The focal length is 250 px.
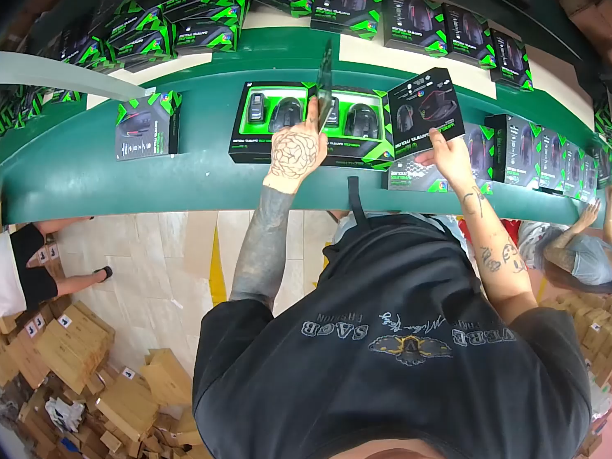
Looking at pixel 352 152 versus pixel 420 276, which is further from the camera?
pixel 352 152

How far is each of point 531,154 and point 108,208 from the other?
1.18 m

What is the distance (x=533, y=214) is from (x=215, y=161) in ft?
3.44

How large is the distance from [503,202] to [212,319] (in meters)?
0.82

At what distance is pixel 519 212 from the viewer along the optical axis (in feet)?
2.03

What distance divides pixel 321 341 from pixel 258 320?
117mm

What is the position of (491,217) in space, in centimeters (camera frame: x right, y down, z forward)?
(29.2, -2.2, 32.2)

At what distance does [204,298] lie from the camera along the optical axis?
1.43 m

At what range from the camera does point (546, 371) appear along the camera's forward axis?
124mm

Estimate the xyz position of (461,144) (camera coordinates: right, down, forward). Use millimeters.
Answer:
(247, -143, 337)

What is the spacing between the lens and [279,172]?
0.38m

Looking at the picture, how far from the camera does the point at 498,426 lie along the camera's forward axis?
4.21 inches

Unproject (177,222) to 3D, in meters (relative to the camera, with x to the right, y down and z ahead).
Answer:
(-0.732, -0.047, 1.305)

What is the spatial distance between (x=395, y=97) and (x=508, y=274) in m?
0.41

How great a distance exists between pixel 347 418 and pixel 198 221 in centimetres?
132.6

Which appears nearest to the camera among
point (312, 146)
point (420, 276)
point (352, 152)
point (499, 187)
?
point (420, 276)

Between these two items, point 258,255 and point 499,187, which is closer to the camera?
point 258,255

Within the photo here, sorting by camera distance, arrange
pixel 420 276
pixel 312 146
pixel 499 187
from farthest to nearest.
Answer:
pixel 499 187 > pixel 312 146 > pixel 420 276

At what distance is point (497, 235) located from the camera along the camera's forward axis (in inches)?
12.35

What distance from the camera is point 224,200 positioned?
1.909 ft

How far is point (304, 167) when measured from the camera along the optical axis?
38.2cm

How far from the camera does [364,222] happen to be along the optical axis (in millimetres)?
525

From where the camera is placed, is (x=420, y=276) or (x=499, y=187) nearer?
(x=420, y=276)
